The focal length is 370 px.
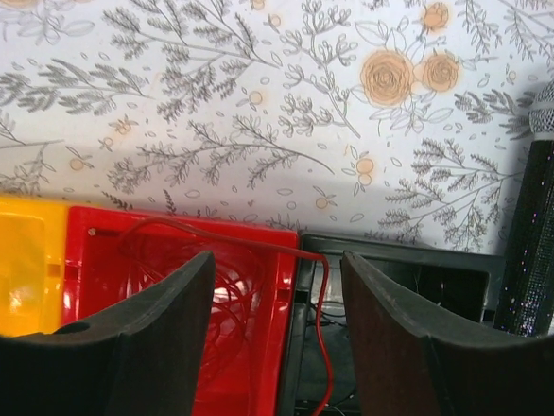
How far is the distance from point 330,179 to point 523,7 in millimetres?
191

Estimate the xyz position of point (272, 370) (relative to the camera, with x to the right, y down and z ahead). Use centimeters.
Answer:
(-0.2, 9.0, 20.6)

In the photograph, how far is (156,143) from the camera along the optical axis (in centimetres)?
26.4

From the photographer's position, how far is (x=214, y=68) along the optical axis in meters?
0.26

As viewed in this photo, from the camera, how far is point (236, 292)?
0.28 metres

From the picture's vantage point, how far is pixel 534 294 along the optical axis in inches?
10.12

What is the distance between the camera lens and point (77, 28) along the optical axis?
252mm

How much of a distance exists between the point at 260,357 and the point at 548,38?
30.8 cm

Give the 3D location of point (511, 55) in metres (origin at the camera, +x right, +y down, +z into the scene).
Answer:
(0.176, -0.114, 0.274)

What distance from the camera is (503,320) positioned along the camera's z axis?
27.1 centimetres

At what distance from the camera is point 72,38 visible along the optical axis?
0.827 ft

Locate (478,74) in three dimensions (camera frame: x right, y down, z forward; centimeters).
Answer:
(15.1, -10.0, 27.4)

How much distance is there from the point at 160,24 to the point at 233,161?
0.346 feet

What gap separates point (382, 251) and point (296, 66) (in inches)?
5.74

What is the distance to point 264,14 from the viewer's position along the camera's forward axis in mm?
259

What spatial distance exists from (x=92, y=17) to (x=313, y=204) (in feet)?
0.66

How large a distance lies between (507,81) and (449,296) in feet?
0.55

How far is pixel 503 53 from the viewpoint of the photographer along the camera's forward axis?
0.27 m
